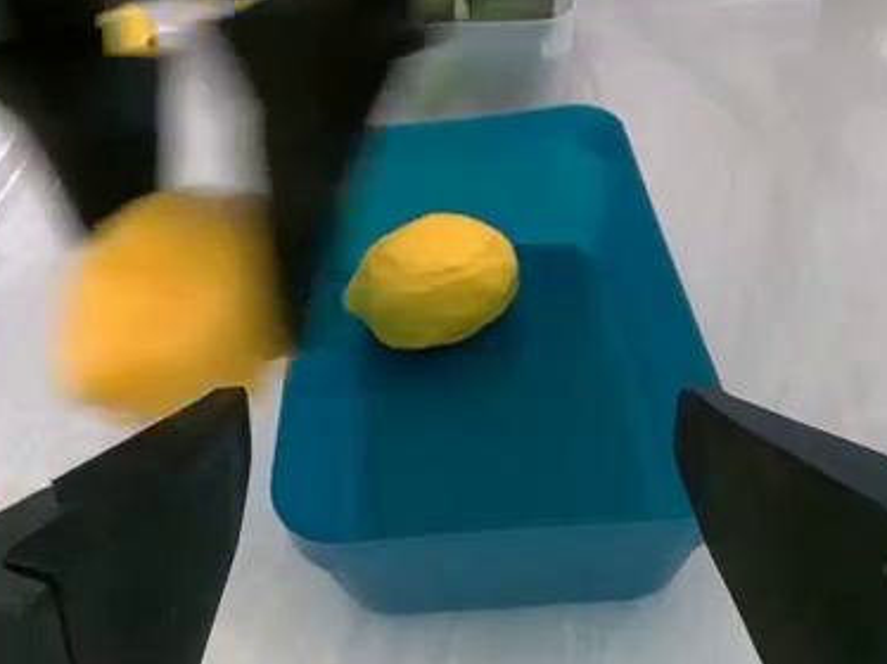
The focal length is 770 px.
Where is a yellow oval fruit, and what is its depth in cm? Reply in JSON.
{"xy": [430, 290], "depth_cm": 28.8}
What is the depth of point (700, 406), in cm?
10.1
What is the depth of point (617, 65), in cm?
46.3
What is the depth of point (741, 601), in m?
0.091
